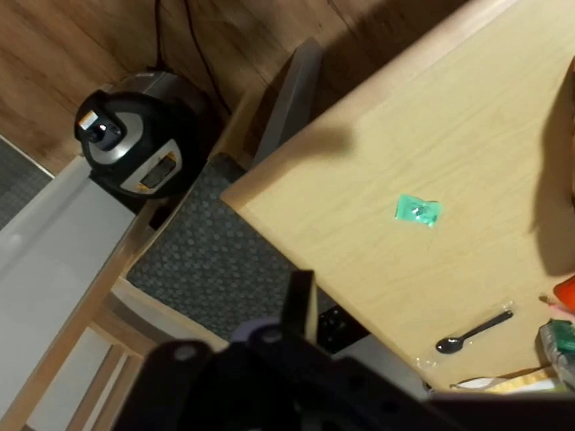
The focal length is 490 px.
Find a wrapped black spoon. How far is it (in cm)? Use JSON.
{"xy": [473, 332], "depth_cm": 78.1}
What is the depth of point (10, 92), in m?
1.33
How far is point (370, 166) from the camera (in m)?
0.61
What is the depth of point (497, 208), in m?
0.65
